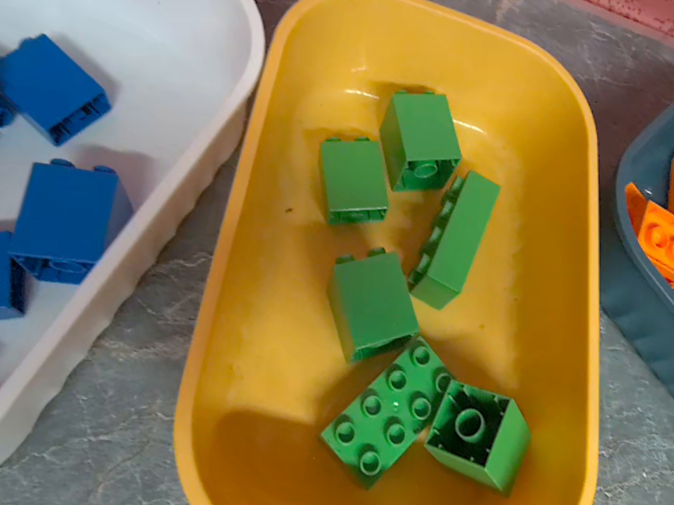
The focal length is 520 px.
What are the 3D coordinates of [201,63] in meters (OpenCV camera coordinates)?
(-0.067, -0.092, 0.298)

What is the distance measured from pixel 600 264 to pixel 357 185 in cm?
13.8

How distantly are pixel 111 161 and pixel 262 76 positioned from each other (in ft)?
0.309

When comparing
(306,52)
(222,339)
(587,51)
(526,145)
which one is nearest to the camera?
(222,339)

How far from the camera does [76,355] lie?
231mm

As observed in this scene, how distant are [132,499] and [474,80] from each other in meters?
0.255

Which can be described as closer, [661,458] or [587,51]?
[661,458]

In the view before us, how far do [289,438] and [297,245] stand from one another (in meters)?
0.090

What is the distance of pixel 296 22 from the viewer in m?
0.248

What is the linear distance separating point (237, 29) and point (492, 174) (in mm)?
157

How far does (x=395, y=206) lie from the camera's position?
0.294m

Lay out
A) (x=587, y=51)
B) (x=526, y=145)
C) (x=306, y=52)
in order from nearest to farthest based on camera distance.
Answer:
1. (x=306, y=52)
2. (x=526, y=145)
3. (x=587, y=51)

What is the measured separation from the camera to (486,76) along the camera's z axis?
0.286 m

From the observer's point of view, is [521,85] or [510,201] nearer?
[521,85]

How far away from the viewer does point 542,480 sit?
0.220 m

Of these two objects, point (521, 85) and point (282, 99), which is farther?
point (521, 85)

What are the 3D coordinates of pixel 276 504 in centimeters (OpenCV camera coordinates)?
(-2.4, 10.4, 23.3)

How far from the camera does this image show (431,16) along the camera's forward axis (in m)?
0.266

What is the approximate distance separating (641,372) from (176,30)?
1.031 feet

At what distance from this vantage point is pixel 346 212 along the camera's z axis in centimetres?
27.3

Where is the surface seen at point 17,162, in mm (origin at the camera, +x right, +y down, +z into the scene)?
(-144, -38, 277)

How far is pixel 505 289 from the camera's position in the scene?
0.936 feet

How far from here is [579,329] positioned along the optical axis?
0.223 m
